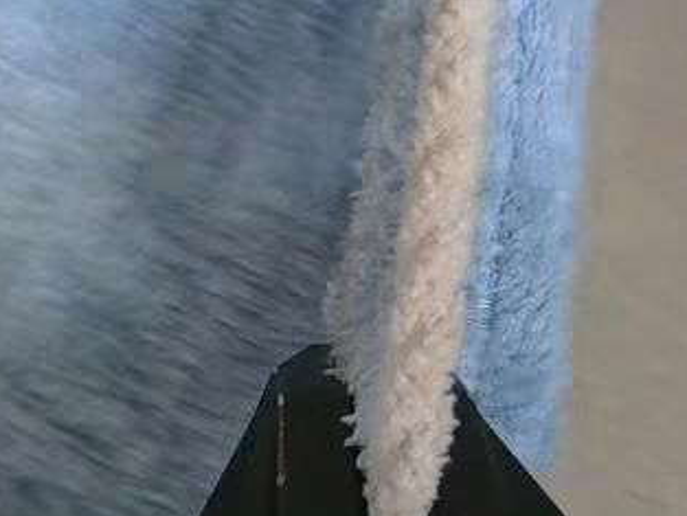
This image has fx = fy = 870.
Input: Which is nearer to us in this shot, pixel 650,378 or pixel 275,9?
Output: Going with pixel 275,9.
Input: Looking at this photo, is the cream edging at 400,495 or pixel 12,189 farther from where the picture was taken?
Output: My answer is pixel 12,189.
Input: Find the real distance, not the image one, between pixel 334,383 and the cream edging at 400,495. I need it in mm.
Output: approx 13 mm
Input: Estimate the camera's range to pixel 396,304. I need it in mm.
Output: Roughly 74 mm from the viewpoint.
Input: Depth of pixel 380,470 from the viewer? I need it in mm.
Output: Roughly 67 mm.
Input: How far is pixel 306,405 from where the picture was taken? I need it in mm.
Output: 73 mm from the camera.
